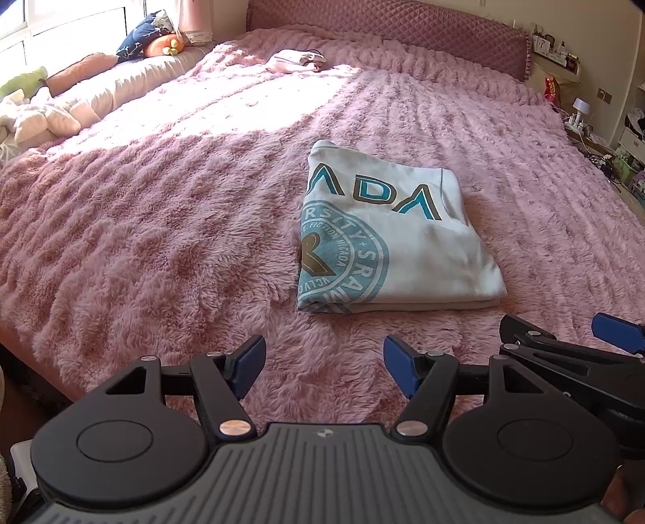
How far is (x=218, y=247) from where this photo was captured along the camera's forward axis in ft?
1.19

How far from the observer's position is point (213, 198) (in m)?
0.44

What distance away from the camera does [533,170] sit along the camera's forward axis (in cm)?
60.2

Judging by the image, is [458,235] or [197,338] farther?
[458,235]

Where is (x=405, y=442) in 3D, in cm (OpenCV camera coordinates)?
(1.8, 3.8, 5.7)

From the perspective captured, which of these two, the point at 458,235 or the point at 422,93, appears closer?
the point at 458,235

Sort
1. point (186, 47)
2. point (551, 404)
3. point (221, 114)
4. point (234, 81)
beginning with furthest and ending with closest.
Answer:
point (186, 47), point (234, 81), point (221, 114), point (551, 404)

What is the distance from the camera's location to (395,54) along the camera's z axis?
133.0 centimetres

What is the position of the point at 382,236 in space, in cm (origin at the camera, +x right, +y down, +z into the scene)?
(7.1, -4.0, 36.0)

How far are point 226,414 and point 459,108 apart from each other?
4.022 feet

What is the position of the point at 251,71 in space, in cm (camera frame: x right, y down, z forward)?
(-33.3, -92.0, 115.9)

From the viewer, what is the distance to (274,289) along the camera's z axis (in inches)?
13.08

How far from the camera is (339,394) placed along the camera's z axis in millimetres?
258

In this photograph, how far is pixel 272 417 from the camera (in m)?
0.24

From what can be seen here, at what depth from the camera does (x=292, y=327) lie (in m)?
0.30

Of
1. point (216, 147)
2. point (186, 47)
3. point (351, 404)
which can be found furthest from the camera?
point (186, 47)

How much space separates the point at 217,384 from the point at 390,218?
1.121ft

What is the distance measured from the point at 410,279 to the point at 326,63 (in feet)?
5.00

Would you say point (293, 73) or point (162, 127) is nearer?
point (162, 127)

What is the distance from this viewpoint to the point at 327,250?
335mm

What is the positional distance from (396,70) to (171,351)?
1.63 m

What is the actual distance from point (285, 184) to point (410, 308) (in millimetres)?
280

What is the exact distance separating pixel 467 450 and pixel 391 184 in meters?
0.46
